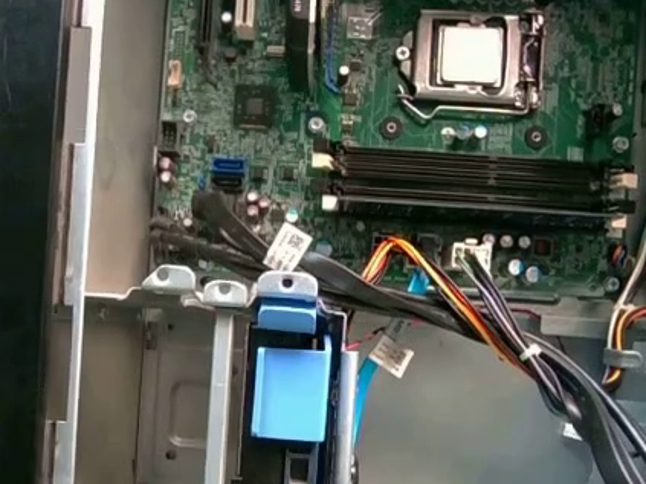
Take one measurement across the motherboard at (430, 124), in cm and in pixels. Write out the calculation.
Physical size ≈ 24.3 cm
Edges: (163, 116), (634, 131)
Size in pixels = √((634 - 163)² + (131 - 116)²) = 471 px
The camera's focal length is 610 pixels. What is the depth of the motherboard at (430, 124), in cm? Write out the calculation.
Depth = focal length · physical size / size in pixels = 610 · 24.3 / 471 = 31.5 cm
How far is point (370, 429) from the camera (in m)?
0.33
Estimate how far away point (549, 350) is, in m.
0.26
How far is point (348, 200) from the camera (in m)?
0.28
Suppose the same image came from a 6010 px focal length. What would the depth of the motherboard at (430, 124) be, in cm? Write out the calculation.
Depth = focal length · physical size / size in pixels = 6010 · 24.3 / 471 = 310.1 cm
